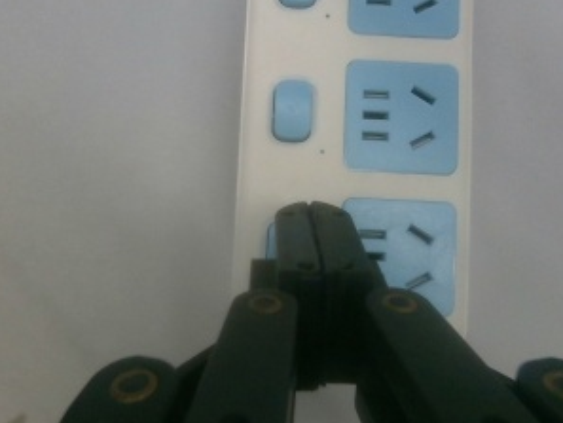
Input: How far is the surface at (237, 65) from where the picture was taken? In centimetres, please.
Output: 15.5 centimetres
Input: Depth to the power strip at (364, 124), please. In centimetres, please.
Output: 12.6 centimetres
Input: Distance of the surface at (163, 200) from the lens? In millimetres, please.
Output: 151 millimetres
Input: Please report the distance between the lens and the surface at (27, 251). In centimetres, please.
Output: 14.8 centimetres
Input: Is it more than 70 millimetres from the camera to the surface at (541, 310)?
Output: Yes
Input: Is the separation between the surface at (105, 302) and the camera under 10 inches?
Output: Yes
